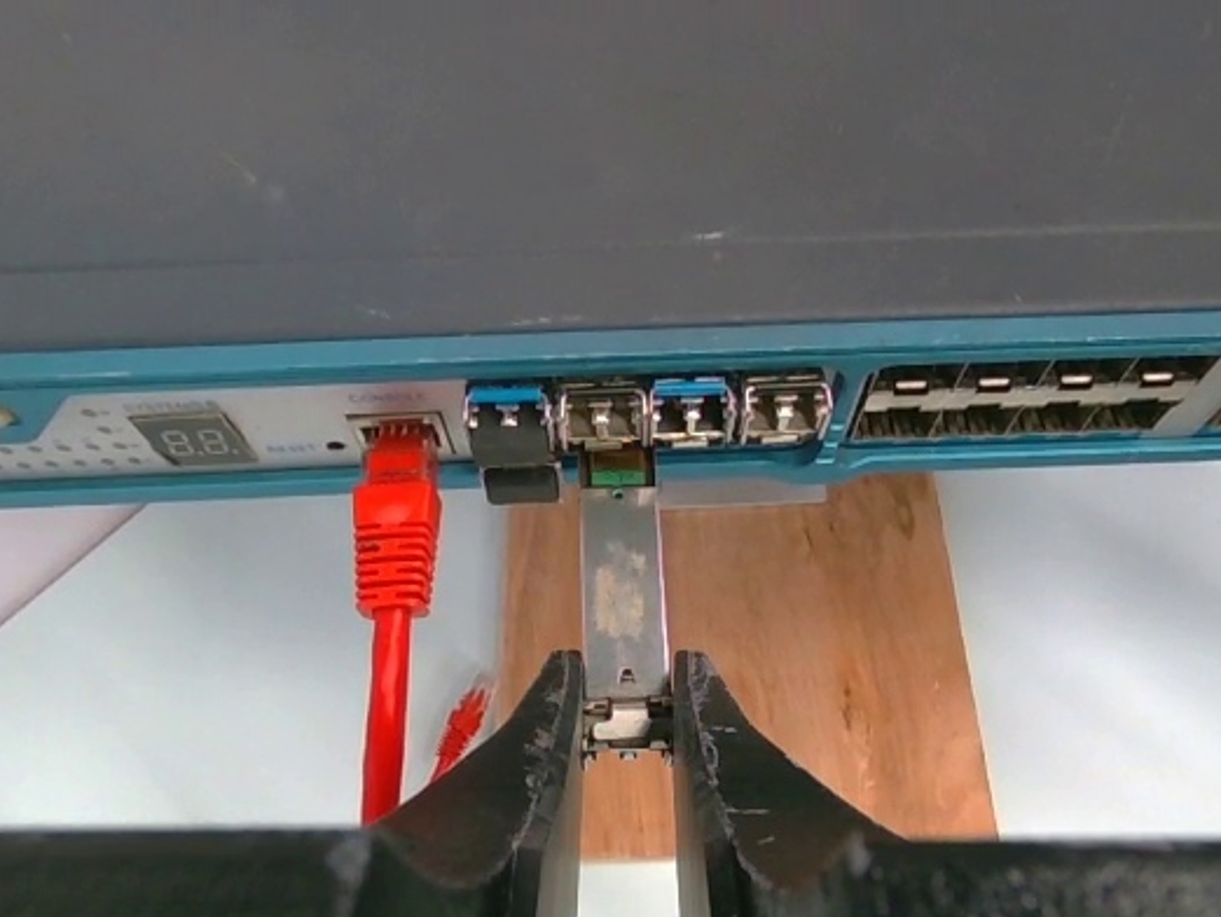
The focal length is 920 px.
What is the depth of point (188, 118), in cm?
15.7
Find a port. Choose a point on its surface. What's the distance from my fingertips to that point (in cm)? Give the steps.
Where the fingertips would meet: at (630, 677), depth ≈ 14.9 cm
Port: at (693, 410), depth ≈ 14.5 cm
Forward = object depth − fingertip depth = 14.5 − 14.9 = -0.4 cm
Right of the fingertips ≈ 1.0 cm
Down from the fingertips ≈ -4.3 cm
Straight-line distance = √(forward² + right² + down²) = √((-0.4)² + 1.0² + (-4.3)²) = 4.4 cm
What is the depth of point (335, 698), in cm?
43.4
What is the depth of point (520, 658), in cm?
43.1
